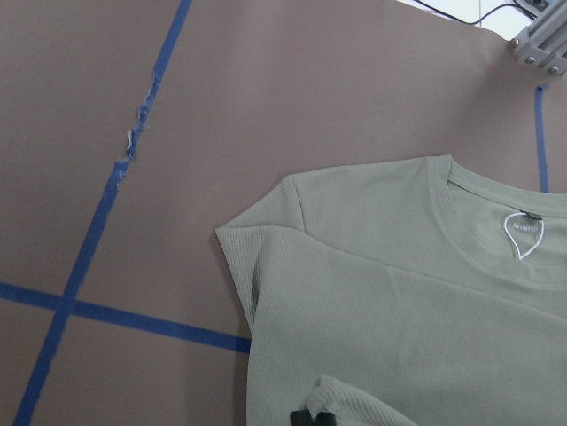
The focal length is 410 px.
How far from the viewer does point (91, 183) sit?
1.034 ft

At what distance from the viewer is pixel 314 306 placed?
12.64 inches

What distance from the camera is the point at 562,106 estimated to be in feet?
1.568

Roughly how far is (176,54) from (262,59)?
0.080 meters

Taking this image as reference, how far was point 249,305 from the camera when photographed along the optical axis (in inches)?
12.21

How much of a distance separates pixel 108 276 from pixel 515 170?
1.295ft

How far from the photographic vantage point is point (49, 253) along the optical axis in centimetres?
29.0

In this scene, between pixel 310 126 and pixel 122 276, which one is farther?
pixel 310 126

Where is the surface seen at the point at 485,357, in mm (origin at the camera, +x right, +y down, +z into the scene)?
(165, 116, 338)

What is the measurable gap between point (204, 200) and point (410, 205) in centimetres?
18.5

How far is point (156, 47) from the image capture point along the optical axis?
0.374 metres

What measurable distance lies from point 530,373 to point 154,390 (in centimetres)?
30.0

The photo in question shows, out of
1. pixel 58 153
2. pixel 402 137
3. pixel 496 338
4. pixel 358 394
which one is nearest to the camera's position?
pixel 358 394

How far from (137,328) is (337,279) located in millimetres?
154

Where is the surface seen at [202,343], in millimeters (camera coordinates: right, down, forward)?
(-58, 90, 293)

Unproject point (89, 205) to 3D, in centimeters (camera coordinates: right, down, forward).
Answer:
(-14.6, -0.7, 30.9)

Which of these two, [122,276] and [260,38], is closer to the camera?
[122,276]

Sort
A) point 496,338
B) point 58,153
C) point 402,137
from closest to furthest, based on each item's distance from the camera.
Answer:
point 58,153, point 496,338, point 402,137

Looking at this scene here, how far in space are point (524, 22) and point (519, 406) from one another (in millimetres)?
647

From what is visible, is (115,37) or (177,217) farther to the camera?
(115,37)

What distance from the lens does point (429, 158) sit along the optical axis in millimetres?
400

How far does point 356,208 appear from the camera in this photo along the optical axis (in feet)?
1.186

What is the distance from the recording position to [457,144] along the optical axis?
1.370 feet
